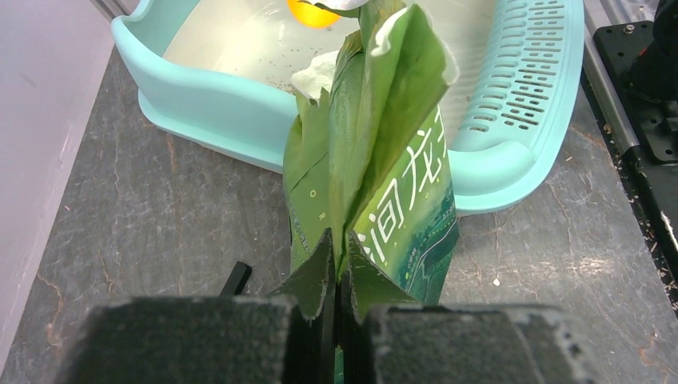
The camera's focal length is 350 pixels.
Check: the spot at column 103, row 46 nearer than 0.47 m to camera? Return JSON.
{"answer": false}
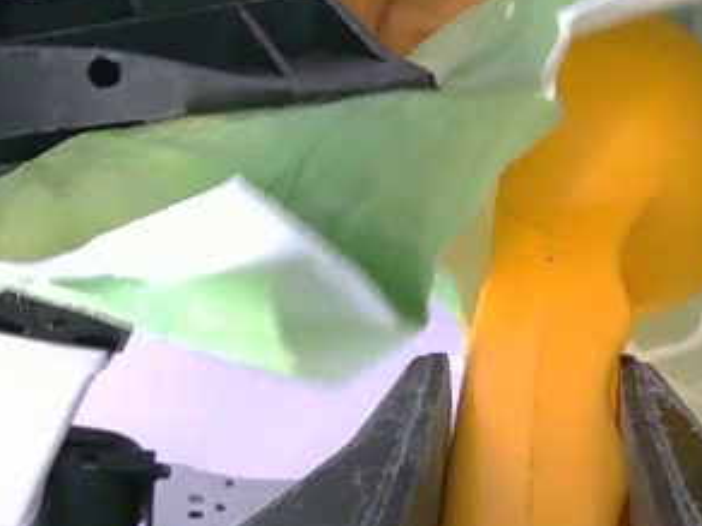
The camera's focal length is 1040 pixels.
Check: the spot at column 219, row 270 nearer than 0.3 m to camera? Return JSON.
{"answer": true}
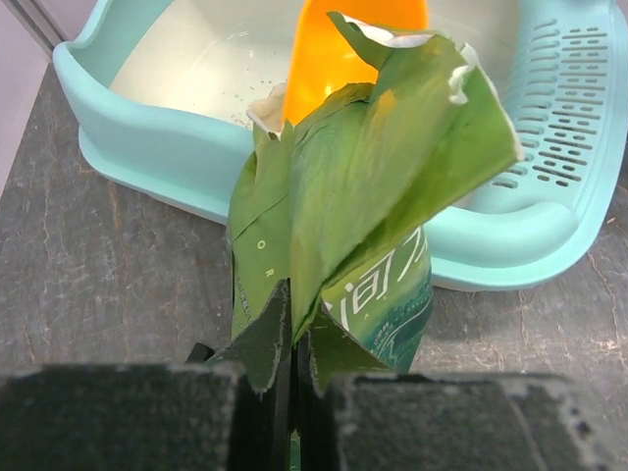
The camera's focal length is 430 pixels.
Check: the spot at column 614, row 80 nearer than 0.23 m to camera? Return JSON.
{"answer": false}
